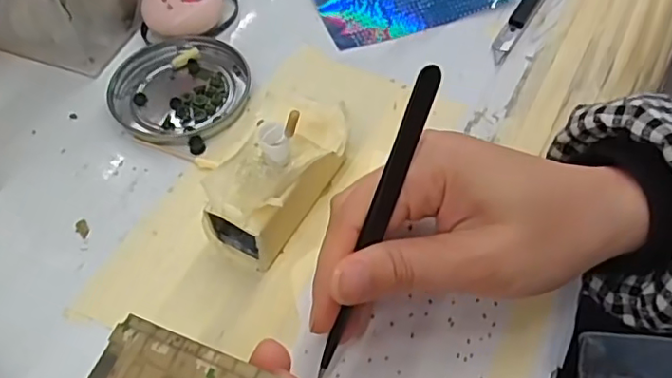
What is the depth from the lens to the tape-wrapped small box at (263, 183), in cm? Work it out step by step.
Edges: (333, 104), (227, 251)
Physical span across the view ≈ 8.6 cm
Apparent span = sqrt((333 - 227)^2 + (251 - 104)^2) = 181 px
Focal length ≈ 590 px
Distance = focal length * physical span / apparent span = 590 * 8.6 / 181 = 28.0 cm
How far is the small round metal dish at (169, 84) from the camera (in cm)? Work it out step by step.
Edges: (107, 91), (250, 91)
Physical span across the view ≈ 8.3 cm
Apparent span = 250 - 107 = 143 px
Distance = focal length * physical span / apparent span = 590 * 8.3 / 143 = 34.2 cm
